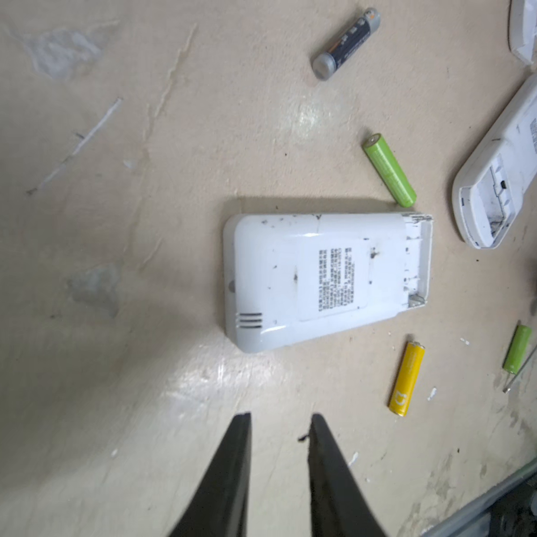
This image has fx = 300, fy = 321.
<question>Which of the green battery at (386, 164) or the yellow battery at (410, 368) would a wiper moving upward from the image's bottom border reach sooner? Format: JSON</question>
<answer>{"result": "the yellow battery"}</answer>
<question>Camera's-eye view: which sideways move, right or left, would carry the gripper clear of the green battery at (386, 164)? Format: JSON</question>
<answer>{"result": "left"}</answer>
<question>Would the green battery at (386, 164) be on the right or left hand side of a person looking over the camera's shoulder? Format: JSON</question>
<answer>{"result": "right"}</answer>
